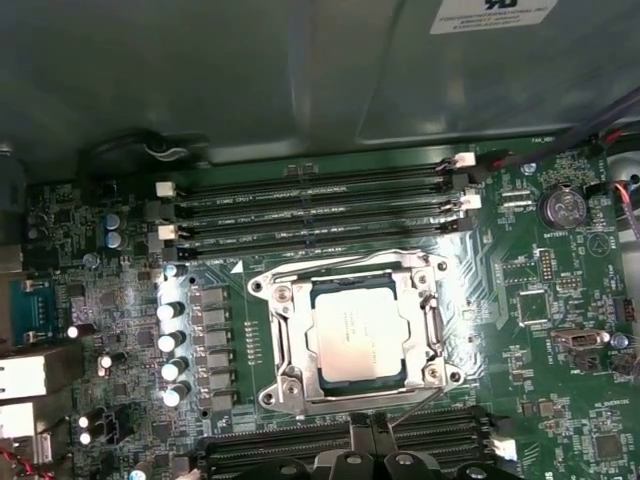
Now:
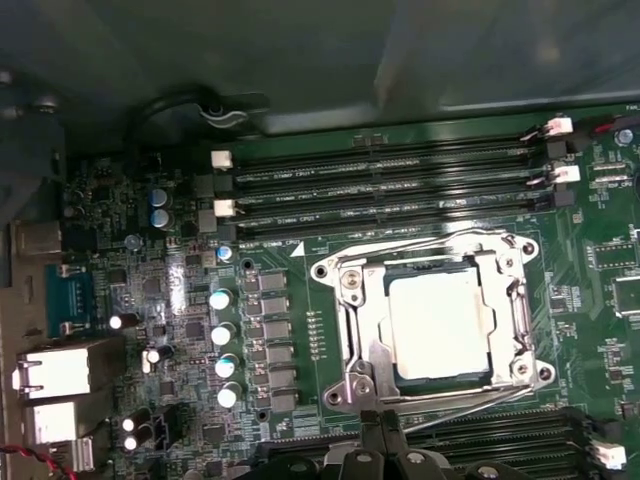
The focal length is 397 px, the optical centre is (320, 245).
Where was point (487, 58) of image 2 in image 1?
[385, 107]
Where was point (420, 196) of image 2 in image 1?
[345, 219]
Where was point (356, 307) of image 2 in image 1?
[287, 318]
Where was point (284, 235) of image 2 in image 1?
[225, 254]
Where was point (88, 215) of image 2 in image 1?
[51, 236]
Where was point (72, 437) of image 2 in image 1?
[31, 433]
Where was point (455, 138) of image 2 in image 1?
[378, 167]
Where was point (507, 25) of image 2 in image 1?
[390, 86]
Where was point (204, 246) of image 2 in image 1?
[154, 264]
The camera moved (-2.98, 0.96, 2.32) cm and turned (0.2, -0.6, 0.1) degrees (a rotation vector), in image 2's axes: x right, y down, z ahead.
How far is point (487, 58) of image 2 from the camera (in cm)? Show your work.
Same point in image 1: (385, 107)
Lens distortion: small
Corrected for the turn = (385, 107) rotated by (-0.2, 0.6, -0.1) degrees = (389, 108)
Shift in x = 389 - 487 = -98 px
Pixels from centre = 389 - 320 = 69 px
Depth = (focal length × move right - pixels from centre × move ahead) / shift = (397 × (-2.98) - 69 × 2.32) / (-98) = (-1183.06 - 160.08) / (-98) = -1343.14 / (-98) = 13.7 cm
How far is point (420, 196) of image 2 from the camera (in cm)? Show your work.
Same point in image 1: (345, 219)
Lens distortion: small
Corrected for the turn = (345, 219) rotated by (-0.2, 0.6, -0.1) degrees = (349, 220)
Shift in x = 349 - 420 = -71 px
Pixels from centre = 349 - 320 = 29 px
Depth = (focal length × move right - pixels from centre × move ahead) / shift = (397 × (-2.98) - 29 × 2.32) / (-71) = (-1183.06 - 67.28) / (-71) = -1250.34 / (-71) = 17.6 cm
